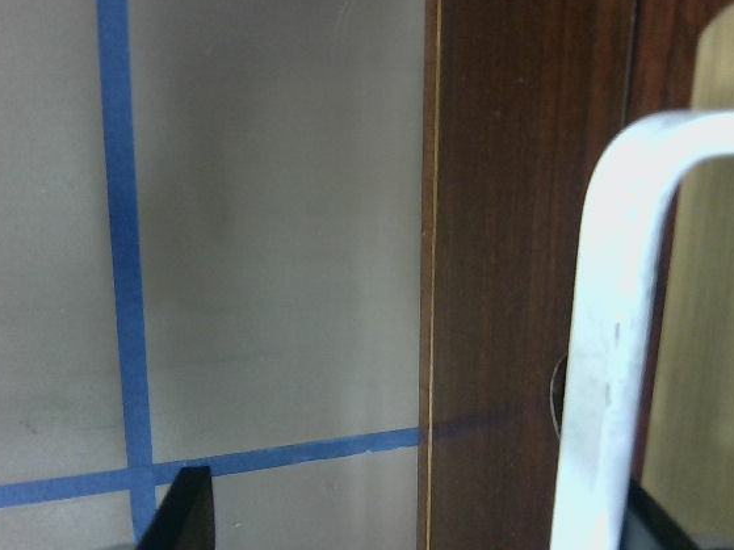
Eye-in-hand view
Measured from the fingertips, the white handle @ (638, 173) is 0.10 metres away.
